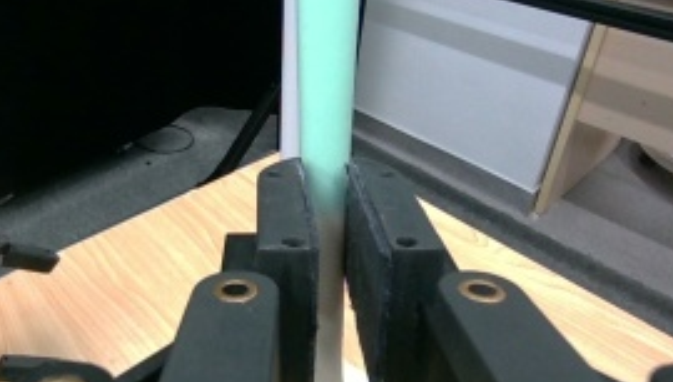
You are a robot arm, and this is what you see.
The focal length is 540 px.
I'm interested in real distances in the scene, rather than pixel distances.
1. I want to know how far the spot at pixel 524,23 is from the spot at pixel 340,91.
~147.9 centimetres
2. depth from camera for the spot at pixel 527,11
~141.0 centimetres
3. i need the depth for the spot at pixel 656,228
~163.8 centimetres
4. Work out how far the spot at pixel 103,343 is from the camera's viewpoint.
~47.0 centimetres
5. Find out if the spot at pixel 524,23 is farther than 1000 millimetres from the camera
yes
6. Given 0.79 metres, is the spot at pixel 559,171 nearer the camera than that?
no
